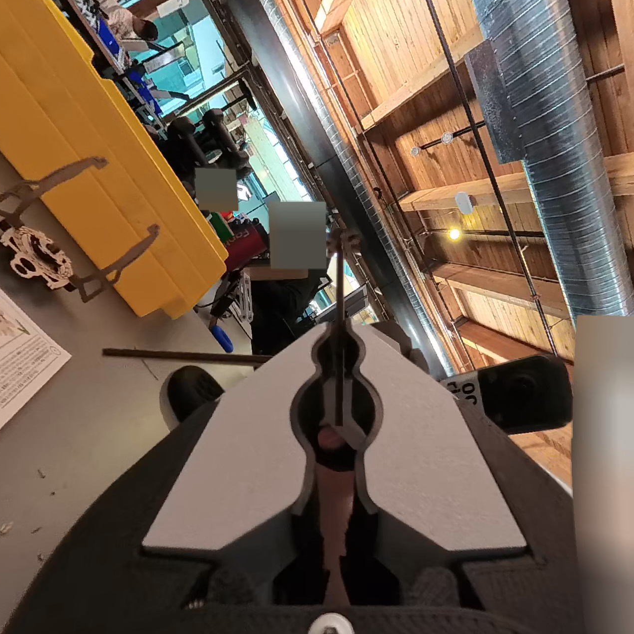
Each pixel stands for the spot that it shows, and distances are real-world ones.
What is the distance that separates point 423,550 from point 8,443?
18.8 centimetres

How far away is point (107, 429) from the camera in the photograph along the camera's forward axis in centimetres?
24.5

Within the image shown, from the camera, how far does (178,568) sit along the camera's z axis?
0.059 metres

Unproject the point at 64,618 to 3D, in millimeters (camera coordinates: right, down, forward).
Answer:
(-35, 43, 54)

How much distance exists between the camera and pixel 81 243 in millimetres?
398

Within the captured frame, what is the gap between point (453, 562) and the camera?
0.057 m

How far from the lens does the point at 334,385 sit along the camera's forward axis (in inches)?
6.12

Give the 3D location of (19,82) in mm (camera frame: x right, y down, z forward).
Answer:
(-234, -181, 364)

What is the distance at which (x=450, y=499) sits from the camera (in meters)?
0.067

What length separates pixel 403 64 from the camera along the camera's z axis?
16.384ft

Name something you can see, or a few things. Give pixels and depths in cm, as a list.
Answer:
- silver duct (532, 90): 231.0 cm
- yellow bin (62, 131): 37.4 cm
- wooden ceiling (408, 33): 461.7 cm

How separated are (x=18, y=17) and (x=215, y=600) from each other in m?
0.451

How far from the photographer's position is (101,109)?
0.373 metres
